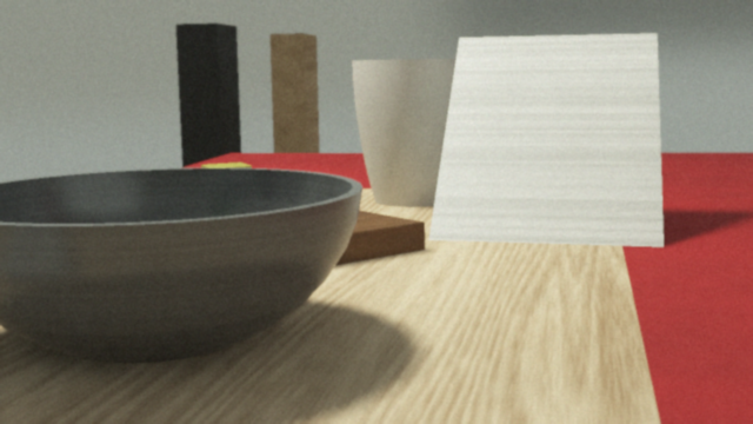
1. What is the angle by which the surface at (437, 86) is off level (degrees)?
86 deg
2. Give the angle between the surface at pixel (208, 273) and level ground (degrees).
68 deg
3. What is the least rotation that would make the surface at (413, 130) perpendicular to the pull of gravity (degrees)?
82 deg
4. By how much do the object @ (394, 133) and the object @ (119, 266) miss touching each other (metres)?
0.20 m
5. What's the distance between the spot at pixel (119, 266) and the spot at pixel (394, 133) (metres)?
0.32 m
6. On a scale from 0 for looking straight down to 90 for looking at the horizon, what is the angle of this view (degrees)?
81 deg
